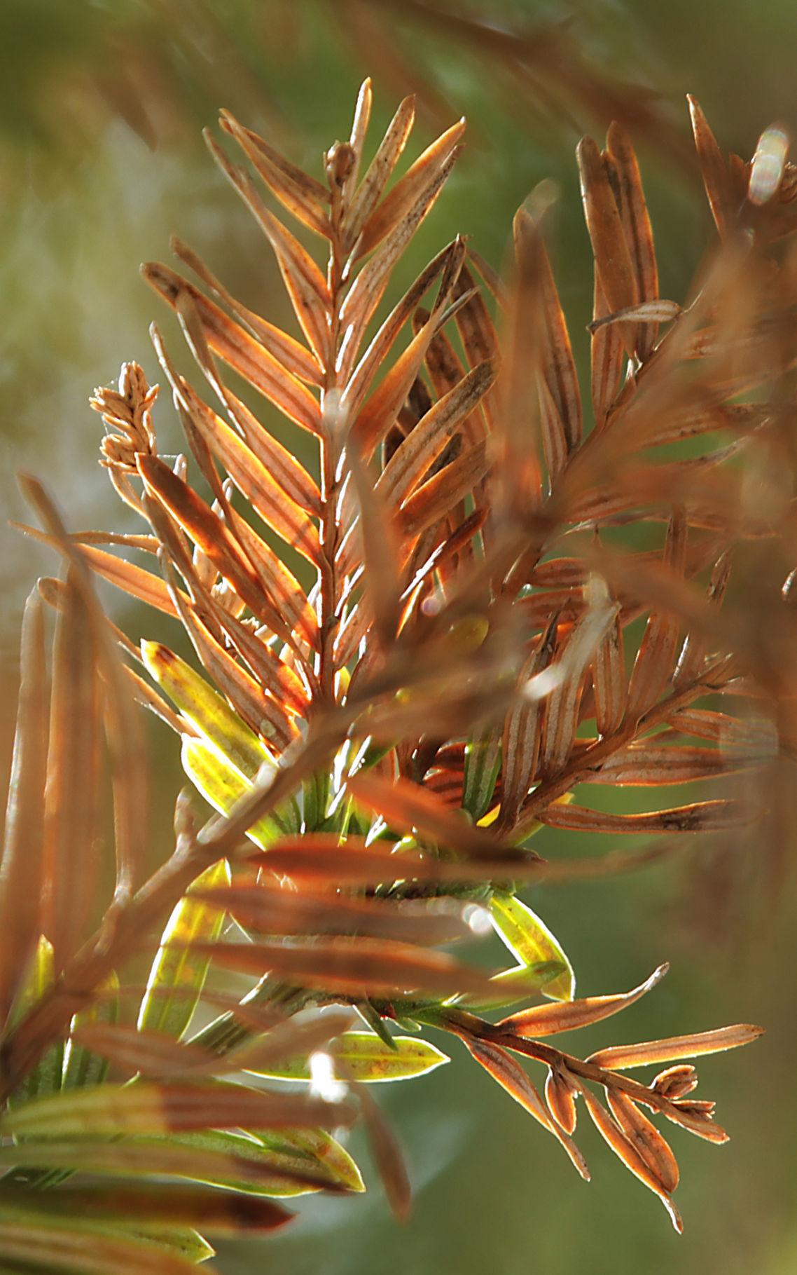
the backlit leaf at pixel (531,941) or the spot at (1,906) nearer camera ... the spot at (1,906)
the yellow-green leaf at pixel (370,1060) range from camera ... 15 centimetres
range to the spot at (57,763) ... 13 centimetres
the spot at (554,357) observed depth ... 15 centimetres
